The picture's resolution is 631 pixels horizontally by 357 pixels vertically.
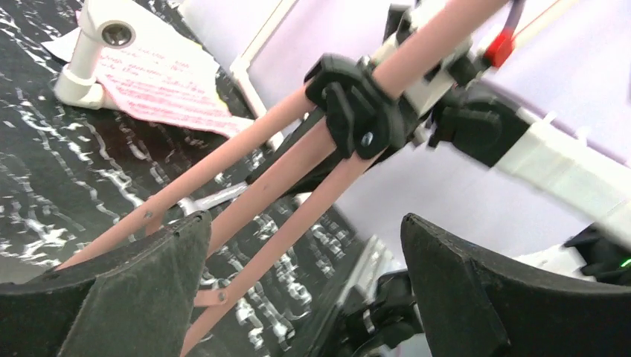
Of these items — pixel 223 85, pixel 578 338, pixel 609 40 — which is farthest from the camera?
pixel 223 85

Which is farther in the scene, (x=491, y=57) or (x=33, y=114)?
(x=33, y=114)

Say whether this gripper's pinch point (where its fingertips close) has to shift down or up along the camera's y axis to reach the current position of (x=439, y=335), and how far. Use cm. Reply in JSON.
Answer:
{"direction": "down", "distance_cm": 3.4}

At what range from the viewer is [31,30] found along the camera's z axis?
43.6cm

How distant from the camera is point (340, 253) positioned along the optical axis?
2.100ft

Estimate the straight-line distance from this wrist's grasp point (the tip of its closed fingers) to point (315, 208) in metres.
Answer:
0.042

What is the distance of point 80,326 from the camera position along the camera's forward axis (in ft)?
0.216

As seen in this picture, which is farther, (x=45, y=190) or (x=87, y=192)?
(x=87, y=192)

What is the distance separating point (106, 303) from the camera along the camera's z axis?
0.074m

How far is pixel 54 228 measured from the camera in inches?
12.53

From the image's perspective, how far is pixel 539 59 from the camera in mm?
535

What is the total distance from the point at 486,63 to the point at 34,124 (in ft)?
1.500

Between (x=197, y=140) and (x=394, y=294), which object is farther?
(x=197, y=140)

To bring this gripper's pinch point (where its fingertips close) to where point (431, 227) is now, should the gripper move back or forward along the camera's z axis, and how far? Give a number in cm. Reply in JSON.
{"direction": "back", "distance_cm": 3.0}

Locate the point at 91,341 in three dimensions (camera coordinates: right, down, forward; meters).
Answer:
(-0.048, 0.035, 0.069)

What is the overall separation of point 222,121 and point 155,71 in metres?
0.152

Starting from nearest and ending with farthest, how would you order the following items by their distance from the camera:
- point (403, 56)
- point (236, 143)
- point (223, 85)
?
point (403, 56), point (236, 143), point (223, 85)

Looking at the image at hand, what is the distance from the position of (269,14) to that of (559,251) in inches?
26.03

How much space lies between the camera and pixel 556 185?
31.3 centimetres

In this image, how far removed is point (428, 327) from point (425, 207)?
24.39 inches

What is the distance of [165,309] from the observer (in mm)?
104

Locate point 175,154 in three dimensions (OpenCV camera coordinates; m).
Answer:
(-0.204, -0.042, 0.490)

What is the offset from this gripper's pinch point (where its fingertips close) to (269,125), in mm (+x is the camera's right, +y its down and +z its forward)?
(-20, -49, 30)

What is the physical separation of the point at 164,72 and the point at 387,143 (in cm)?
55.0

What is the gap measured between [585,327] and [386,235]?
73.1 centimetres

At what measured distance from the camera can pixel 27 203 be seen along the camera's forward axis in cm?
31.5

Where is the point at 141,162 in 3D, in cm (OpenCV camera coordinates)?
(-22.9, -2.6, 43.7)
